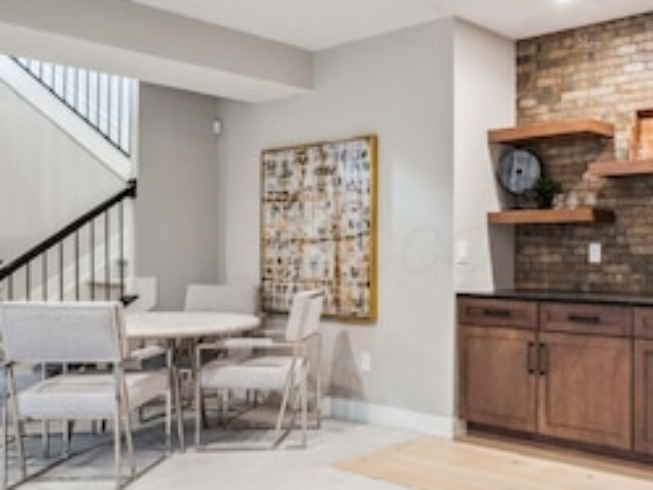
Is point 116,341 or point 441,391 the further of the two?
point 441,391

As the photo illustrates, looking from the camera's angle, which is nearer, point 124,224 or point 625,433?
point 625,433

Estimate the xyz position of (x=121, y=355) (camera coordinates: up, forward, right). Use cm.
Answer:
(-53, 405, -93)

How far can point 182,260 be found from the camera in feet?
22.3

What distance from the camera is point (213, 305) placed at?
236 inches

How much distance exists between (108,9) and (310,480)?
2988 millimetres

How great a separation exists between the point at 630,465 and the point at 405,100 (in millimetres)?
2745

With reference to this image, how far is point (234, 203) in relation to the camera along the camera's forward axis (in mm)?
6808

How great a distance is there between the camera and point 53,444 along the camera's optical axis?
5.24 meters

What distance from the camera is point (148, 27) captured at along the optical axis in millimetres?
5099

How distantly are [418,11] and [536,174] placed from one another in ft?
4.24

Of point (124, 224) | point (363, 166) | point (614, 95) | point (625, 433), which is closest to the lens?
point (625, 433)

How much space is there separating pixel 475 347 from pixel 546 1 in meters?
2.17

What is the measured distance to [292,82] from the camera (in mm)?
5794

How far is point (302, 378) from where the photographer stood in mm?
4818

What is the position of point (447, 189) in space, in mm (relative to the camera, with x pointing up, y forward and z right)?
(353, 4807, 784)

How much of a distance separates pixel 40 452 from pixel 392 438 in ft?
6.72

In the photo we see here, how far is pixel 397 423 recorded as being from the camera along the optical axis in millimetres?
5131

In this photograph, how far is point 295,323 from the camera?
15.6 feet

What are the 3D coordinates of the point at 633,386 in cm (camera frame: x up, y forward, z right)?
(-76, 380, 164)

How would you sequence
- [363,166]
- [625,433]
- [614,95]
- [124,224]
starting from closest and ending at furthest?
1. [625,433]
2. [614,95]
3. [363,166]
4. [124,224]

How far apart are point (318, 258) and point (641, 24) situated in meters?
2.83

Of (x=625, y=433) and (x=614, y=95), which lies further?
(x=614, y=95)
